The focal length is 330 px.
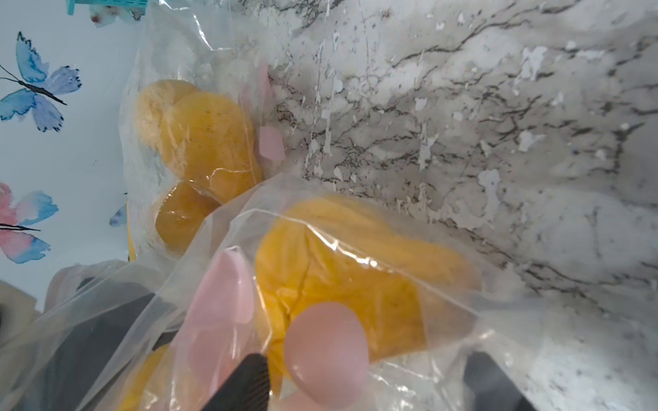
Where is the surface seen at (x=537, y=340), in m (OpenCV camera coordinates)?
(0.073, 0.044, 0.114)

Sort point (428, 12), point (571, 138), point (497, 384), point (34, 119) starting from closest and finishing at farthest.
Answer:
point (497, 384) → point (571, 138) → point (428, 12) → point (34, 119)

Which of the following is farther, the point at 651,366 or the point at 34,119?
the point at 34,119

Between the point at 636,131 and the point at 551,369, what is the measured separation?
0.252 ft

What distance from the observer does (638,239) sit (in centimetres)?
9.0

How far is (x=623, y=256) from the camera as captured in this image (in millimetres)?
93

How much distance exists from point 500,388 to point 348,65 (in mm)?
158

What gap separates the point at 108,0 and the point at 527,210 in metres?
0.50

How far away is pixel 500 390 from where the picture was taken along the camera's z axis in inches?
3.04

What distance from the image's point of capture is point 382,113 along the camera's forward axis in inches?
6.51

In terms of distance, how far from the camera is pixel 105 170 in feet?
2.12

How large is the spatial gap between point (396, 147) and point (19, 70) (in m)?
0.66

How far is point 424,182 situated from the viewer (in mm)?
147

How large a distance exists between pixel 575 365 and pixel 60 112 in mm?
740

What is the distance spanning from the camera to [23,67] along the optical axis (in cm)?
54.8

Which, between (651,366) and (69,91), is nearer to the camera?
(651,366)

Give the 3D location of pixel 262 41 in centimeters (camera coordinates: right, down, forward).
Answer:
(-5.1, -12.0, 25.9)

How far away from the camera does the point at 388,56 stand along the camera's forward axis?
0.16 meters

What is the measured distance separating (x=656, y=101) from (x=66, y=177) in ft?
2.50

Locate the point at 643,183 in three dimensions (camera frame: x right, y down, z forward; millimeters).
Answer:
(91, -6, 88)

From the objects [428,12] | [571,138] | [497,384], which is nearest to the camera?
[497,384]

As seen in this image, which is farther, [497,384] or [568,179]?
[568,179]

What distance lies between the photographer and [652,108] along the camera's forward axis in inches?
3.36
